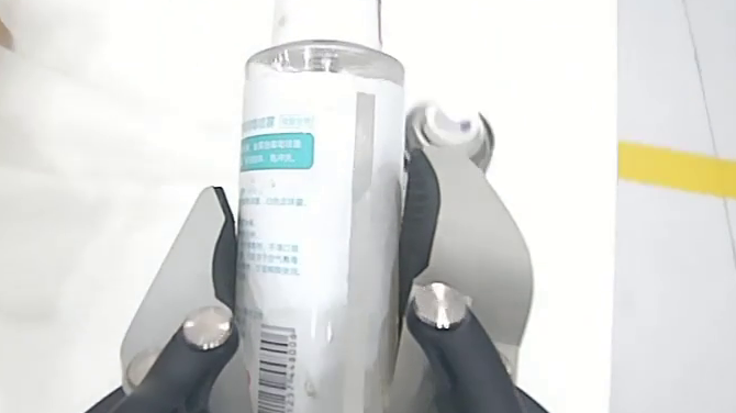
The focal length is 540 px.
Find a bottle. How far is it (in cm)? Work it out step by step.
Location: (323, 97)
Opposite edges: (239, 184), (401, 188)
Size in the image = √((401 - 239)² + (188 - 184)²) = 162 px
Physical size ≈ 3.4 cm
Distance from the camera = focal length · physical size / size in the image = 540 · 3.4 / 162 = 11.3 cm
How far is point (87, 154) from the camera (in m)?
0.337
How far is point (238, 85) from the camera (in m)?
0.368
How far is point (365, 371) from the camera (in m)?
0.109
